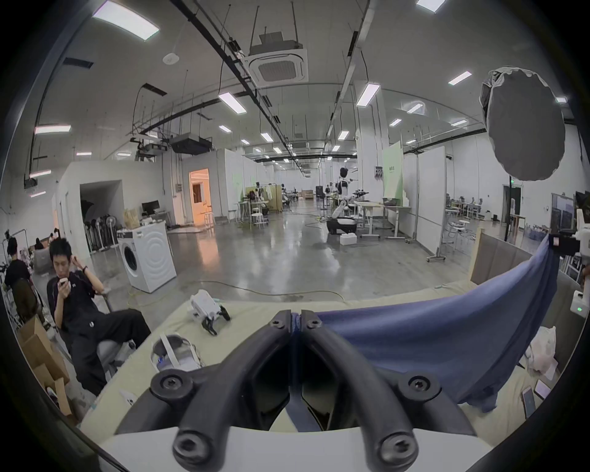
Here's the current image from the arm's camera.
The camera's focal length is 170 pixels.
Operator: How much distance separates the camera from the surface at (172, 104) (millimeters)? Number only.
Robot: 3873
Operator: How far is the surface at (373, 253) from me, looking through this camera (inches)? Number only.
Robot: 109.3
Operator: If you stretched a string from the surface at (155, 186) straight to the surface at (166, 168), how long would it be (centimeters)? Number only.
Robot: 84.0
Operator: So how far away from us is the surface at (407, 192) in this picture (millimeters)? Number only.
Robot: 3195
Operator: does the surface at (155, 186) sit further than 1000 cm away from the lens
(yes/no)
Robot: no
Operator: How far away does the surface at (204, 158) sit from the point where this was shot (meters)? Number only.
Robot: 5.904
